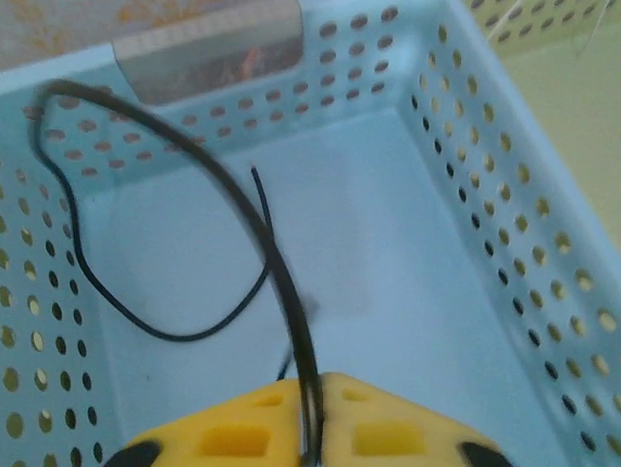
Q: Checking: how far is pixel x=260, y=105 from pixel x=89, y=84? (in mm)
A: 80
Q: what is distance of pixel x=176, y=310 to the camera
(in mm)
A: 214
Q: If you stretched a string from pixel x=460, y=260 straight to pixel x=176, y=310, how long would it be? (in mm)
A: 148
Q: Between pixel x=17, y=71 and pixel x=504, y=39, how far is it? (in mm)
A: 253
Q: Which has more distance from the camera: pixel x=34, y=66 or pixel x=460, y=260?
A: pixel x=460, y=260
